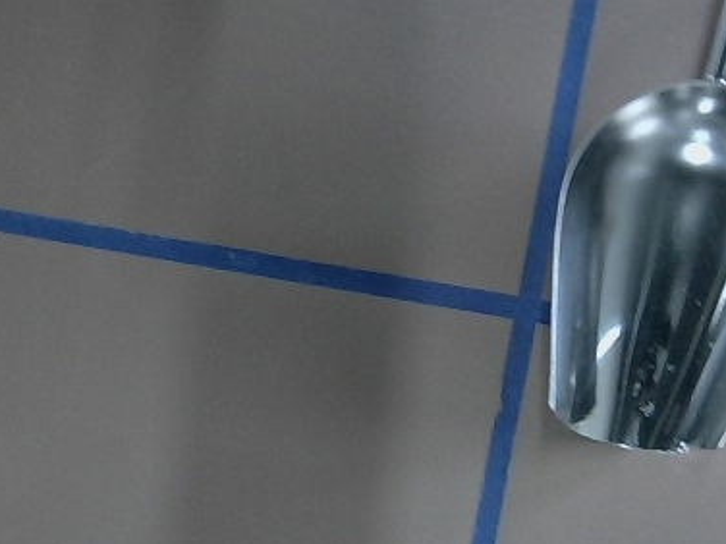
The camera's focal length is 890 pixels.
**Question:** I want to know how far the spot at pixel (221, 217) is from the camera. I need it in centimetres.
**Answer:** 38.7

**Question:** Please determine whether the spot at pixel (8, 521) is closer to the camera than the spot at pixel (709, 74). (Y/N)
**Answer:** N

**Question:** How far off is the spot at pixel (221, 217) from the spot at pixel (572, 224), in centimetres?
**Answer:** 14.9

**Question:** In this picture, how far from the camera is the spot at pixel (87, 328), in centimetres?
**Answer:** 39.6

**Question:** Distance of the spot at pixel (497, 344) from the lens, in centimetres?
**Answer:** 36.9

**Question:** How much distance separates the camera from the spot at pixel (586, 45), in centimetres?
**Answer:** 36.5

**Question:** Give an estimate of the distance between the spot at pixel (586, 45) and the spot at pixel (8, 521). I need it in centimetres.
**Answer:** 31.9

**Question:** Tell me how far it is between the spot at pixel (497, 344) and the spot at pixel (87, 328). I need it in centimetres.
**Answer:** 17.5

